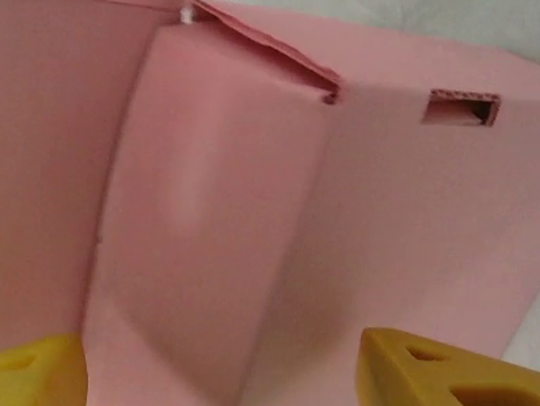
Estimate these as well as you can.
Give me the direct distance from the spot at pixel x=533, y=380 to the spot at pixel x=291, y=113. (Unit: centimetres) Leave out the unit. Answer: 4.8
distance camera the spot at pixel x=282, y=121
(Unit: centimetres) Leave out the unit. Answer: 7.3
depth of the spot at pixel x=67, y=190 relative to the spot at pixel x=291, y=113, how much more
(Unit: centimetres) Leave out the unit. Answer: 2.1
whether the spot at pixel x=533, y=380 is farther from the viewer than the spot at pixel x=489, y=253 Answer: nope
